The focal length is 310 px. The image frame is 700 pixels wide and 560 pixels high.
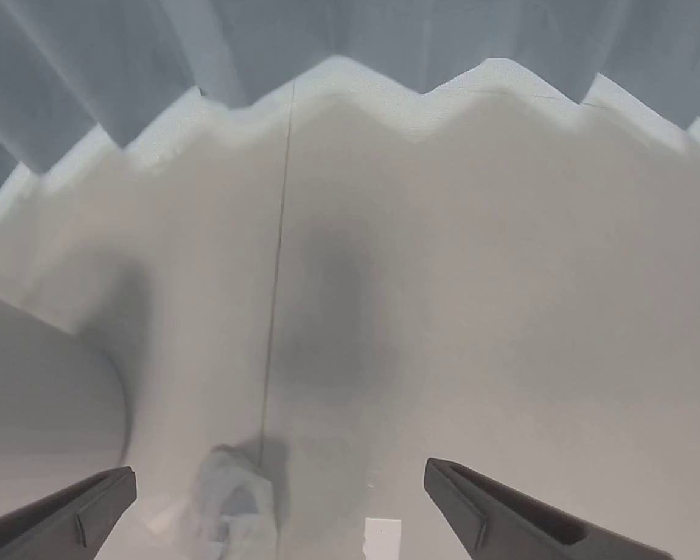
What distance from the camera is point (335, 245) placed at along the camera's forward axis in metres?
0.29

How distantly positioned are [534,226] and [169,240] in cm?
36.8

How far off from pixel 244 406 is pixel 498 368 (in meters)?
0.20

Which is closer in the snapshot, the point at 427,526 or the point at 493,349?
the point at 427,526

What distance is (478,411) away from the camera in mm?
223

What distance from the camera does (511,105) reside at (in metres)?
0.36

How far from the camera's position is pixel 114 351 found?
0.828 feet

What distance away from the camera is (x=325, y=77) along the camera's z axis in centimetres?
39.0

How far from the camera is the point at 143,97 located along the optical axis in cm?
32.0

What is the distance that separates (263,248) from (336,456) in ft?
0.64

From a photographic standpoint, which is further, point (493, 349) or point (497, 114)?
point (497, 114)

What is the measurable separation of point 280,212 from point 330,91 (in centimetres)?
19.9

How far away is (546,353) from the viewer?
0.24m

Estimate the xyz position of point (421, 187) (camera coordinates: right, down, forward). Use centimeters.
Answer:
(7.1, -9.0, 31.1)

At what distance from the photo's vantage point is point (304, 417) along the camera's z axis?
0.743 feet

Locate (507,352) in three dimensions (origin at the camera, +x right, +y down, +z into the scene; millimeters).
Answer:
(127, 54, 240)

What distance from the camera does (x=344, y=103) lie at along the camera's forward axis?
0.37m

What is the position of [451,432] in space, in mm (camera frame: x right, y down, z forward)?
(79, 110, 218)

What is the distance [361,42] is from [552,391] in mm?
401

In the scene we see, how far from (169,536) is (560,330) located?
1.211 feet

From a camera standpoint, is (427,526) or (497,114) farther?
(497,114)
